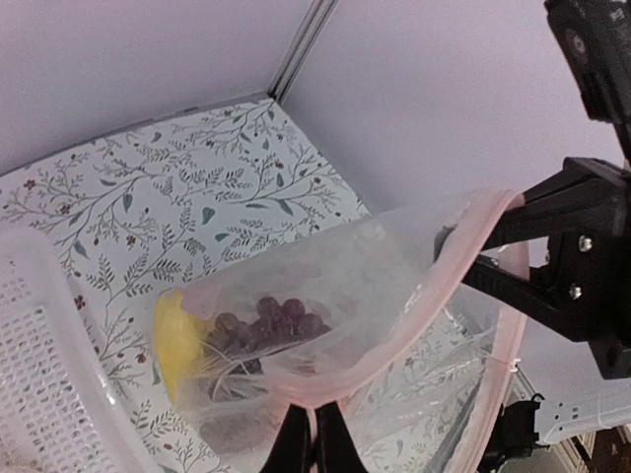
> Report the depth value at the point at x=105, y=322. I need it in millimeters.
Around 330 millimeters
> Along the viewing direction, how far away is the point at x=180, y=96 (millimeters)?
Around 530 millimeters
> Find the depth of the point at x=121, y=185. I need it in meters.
Around 0.423 meters
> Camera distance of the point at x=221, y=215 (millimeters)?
Around 476 millimeters
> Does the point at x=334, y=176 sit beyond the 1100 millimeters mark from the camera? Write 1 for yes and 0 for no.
0
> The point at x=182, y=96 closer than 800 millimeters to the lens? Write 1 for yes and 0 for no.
1
